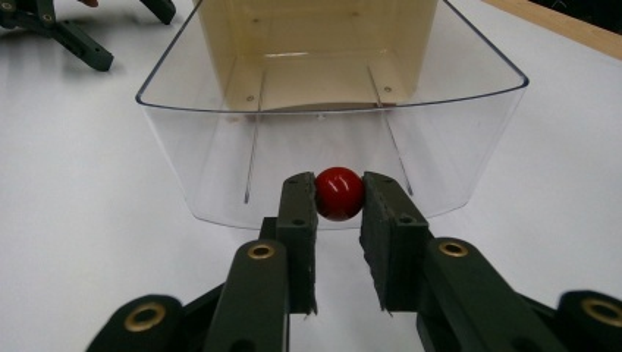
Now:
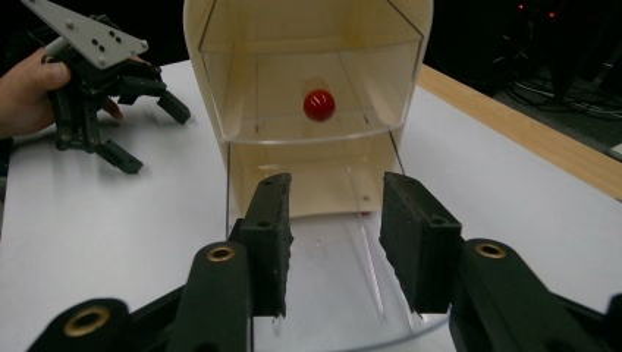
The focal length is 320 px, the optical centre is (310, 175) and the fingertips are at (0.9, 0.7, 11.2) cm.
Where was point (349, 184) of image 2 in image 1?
[367, 75]
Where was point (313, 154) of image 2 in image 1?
[322, 45]
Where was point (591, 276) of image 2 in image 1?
out of view
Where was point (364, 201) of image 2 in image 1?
[386, 92]
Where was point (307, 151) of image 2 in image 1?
[315, 41]
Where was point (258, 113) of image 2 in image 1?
out of view
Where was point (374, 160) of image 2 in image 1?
[398, 53]
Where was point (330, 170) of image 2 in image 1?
[343, 61]
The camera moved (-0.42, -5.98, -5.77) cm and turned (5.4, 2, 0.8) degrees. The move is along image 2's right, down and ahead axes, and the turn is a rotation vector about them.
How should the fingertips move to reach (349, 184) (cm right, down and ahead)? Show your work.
Same point in image 1: (367, 75)
Lens distortion: small
Corrected for the turn = (367, 75) rotated by (-5.4, -2, -0.8) degrees = (353, 107)
Shift in y = 107 - 184 = -77 px
Pixels from centre = 107 - 175 = -68 px
Depth = (focal length * move down - pixels from centre * move ahead) / shift = (320 * (-5.98) - (-68) * (-5.77)) / (-77) = (-1913.6 - 392.36) / (-77) = -2305.96 / (-77) = 29.9 cm
Right of the camera = (x - centre x) * depth / focal length = (349 - 310) * 29.9 / 320 = 3.6 cm
Down from the camera = (y - centre y) * depth / focal length = (184 - 175) * 29.9 / 320 = 0.8 cm
Offset = (right, down, depth) - fingertips = (3.6, 0.8, 29.9) - (0.9, 0.7, 11.2) = (2.7, 0.1, 18.7) cm
Is that point where the fingertips would close? no
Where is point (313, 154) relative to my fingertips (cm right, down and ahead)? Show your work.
Same point in image 1: (322, 45)
Lens distortion: small
Corrected for the turn = (322, 45) rotated by (-5.4, -2, -0.8) degrees = (309, 79)
Shift in y = 79 - 154 = -75 px
Pixels from centre = 79 - 175 = -96 px
Depth = (focal length * move down - pixels from centre * move ahead) / shift = (320 * (-5.98) - (-96) * (-5.77)) / (-75) = (-1913.6 - 553.92) / (-75) = -2467.52 / (-75) = 32.9 cm
Right of the camera = (x - centre x) * depth / focal length = (313 - 310) * 32.9 / 320 = 0.3 cm
Down from the camera = (y - centre y) * depth / focal length = (154 - 175) * 32.9 / 320 = -2.2 cm
Offset = (right, down, depth) - fingertips = (0.3, -2.2, 32.9) - (0.9, 0.7, 11.2) = (-0.6, -2.9, 21.7) cm
Is that point where the fingertips would close? no
